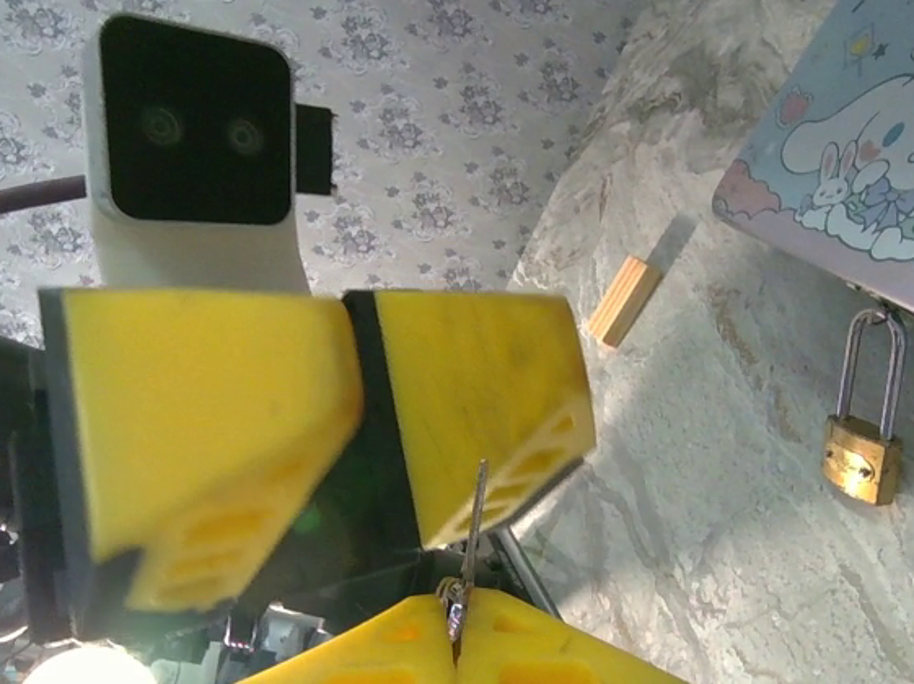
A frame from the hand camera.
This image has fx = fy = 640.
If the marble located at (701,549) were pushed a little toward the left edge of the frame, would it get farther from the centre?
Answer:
no
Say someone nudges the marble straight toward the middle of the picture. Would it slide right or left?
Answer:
left
